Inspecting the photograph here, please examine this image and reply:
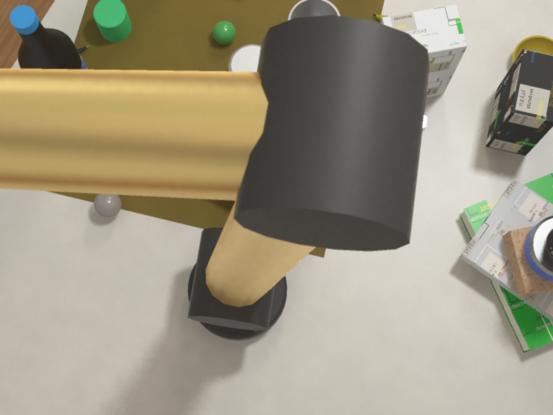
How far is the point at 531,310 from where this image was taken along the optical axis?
1258mm

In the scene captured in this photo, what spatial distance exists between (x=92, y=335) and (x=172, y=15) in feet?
1.648

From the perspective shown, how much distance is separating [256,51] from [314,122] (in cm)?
76.9

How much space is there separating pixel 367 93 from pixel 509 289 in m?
0.811

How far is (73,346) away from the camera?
128.2 cm

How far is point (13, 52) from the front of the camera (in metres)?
2.131

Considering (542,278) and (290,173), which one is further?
(542,278)

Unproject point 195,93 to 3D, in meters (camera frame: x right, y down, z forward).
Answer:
(-0.048, -0.069, 0.544)

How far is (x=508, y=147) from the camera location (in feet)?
4.358

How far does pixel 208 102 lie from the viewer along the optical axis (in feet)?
1.763

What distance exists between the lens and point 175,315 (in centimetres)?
129.1

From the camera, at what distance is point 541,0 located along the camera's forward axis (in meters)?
1.403

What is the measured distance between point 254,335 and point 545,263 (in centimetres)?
40.3

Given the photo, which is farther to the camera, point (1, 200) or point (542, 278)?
point (1, 200)

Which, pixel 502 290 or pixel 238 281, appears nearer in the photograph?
pixel 238 281

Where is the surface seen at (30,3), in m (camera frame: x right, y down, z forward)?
(-0.589, -0.488, 2.160)

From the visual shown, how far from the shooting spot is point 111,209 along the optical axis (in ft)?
4.238

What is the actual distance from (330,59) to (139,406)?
2.825 feet

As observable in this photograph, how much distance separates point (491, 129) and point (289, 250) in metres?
0.701

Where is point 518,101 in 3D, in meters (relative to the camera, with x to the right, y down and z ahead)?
(0.322, -0.141, 1.203)

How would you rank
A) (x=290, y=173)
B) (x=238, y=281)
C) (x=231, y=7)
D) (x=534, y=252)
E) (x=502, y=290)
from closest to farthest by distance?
(x=290, y=173) → (x=238, y=281) → (x=534, y=252) → (x=502, y=290) → (x=231, y=7)

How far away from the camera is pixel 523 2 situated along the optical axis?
140.2 centimetres

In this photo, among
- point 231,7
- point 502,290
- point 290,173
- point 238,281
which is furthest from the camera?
point 231,7
